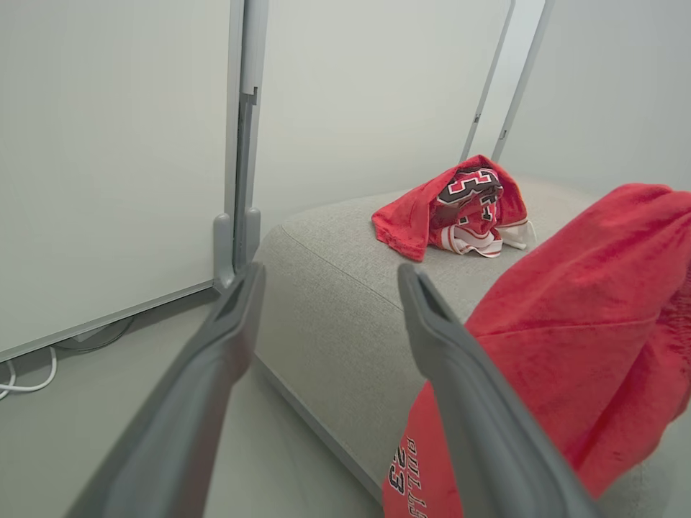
The point at column 137, row 160 to the point at column 306, row 296, how far? Answer in millimeters. Just the number. 383
Now determine: the point at column 156, row 160 or the point at column 306, row 296, which is farther from the camera? point at column 156, row 160
I'd like the distance from the camera to the point at column 333, row 361. Answer in millimeters. Just the number. 443
At what distance from the camera does the point at column 15, row 306 appear? Answer in millimeters. Just the number. 532
Which is more close to camera, the point at column 137, row 160 or the point at column 651, row 57? point at column 137, row 160
